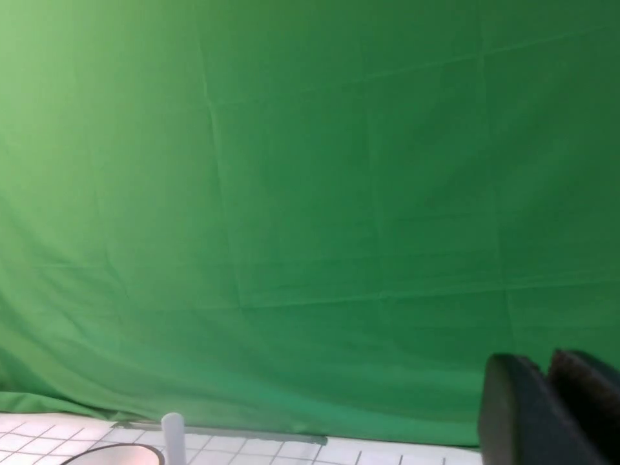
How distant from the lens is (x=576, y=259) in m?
0.621

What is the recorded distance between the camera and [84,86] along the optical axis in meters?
0.781

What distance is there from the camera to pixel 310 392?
0.734m

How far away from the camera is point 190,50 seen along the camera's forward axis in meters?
0.727

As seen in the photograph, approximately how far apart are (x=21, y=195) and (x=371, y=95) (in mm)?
516

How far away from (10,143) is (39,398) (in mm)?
362

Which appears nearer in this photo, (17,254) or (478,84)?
(478,84)

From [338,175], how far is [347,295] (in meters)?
0.144

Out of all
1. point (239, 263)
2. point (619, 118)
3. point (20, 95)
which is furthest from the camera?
point (20, 95)

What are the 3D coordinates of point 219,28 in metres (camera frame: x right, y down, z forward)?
(-0.109, -0.245, 0.712)

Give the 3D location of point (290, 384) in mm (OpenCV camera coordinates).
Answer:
(-25, 194, 742)

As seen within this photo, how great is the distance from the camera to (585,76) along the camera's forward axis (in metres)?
0.597

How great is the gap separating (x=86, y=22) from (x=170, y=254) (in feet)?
1.037

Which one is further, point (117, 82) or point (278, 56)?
point (117, 82)

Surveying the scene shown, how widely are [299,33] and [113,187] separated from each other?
318 millimetres

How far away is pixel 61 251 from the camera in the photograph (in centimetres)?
82.9

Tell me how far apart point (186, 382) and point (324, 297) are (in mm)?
224

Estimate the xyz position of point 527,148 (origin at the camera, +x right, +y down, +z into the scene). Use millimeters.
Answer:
(232, -90, 622)

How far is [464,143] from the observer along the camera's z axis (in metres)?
0.641

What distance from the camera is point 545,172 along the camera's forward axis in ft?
2.032

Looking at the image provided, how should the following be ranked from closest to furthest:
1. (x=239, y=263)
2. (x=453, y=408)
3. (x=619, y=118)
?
(x=619, y=118), (x=453, y=408), (x=239, y=263)

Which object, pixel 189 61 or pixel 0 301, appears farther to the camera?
pixel 0 301

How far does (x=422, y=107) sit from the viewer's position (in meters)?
0.651
